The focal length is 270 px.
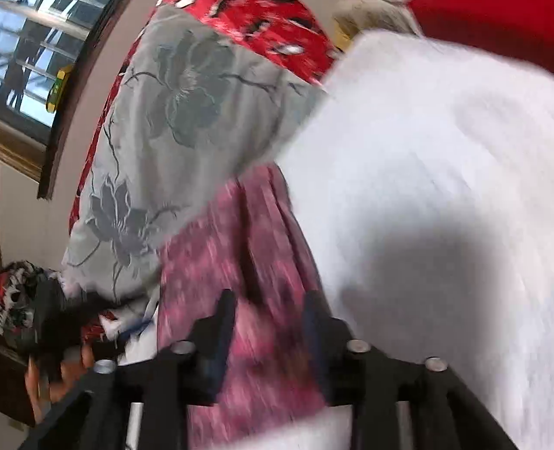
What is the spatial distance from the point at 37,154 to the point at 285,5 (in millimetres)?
942

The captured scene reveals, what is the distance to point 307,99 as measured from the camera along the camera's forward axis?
32.2cm

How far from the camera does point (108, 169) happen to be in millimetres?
389

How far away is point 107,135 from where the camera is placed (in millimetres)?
372

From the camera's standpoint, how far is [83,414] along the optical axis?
0.153ft

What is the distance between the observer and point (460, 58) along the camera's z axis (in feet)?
0.530

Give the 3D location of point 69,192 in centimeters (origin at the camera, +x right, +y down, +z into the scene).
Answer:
(-71.6, -11.6, 72.0)

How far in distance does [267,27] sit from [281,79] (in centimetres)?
14.1

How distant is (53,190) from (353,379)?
1.046 m

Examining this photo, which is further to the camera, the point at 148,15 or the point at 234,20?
the point at 148,15

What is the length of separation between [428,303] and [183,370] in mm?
131

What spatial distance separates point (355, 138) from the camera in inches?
9.24

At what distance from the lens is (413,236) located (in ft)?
0.516

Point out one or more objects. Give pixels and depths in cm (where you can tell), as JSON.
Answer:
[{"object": "red patterned pillow", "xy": [250, 3], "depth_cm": 34.3}, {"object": "window", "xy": [0, 17]}]

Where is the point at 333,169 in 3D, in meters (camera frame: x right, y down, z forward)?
(0.053, -0.052, 0.243)

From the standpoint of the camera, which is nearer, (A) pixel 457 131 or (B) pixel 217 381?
(B) pixel 217 381

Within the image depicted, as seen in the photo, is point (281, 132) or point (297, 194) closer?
point (297, 194)

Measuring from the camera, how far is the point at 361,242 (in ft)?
0.622
